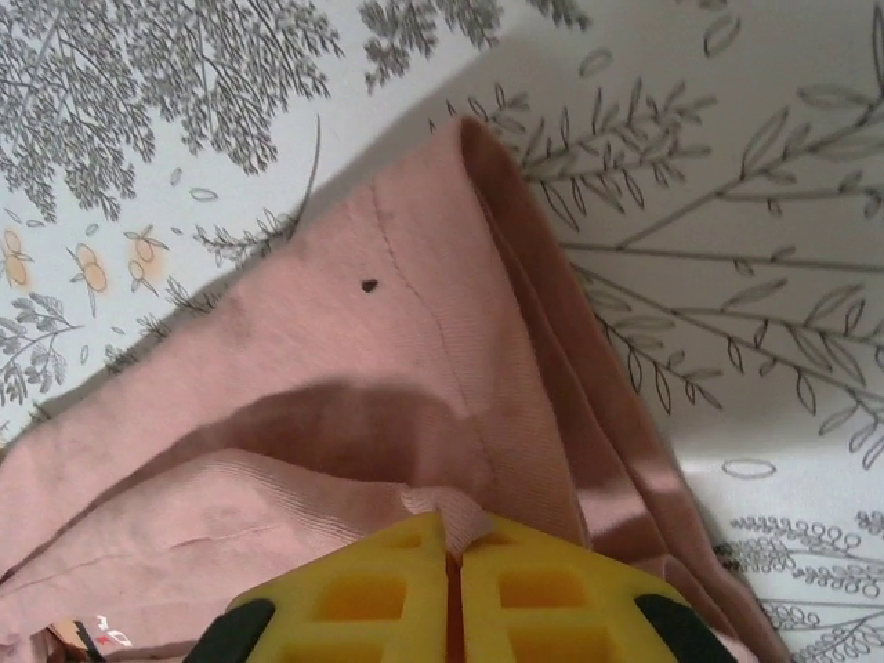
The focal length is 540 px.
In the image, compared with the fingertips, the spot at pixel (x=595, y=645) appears lower.
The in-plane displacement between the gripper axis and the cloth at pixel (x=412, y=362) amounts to 0.01 metres to the left and 0.02 metres up.
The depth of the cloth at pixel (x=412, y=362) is 0.11 metres.
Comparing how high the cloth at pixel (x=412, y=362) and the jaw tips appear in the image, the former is higher.
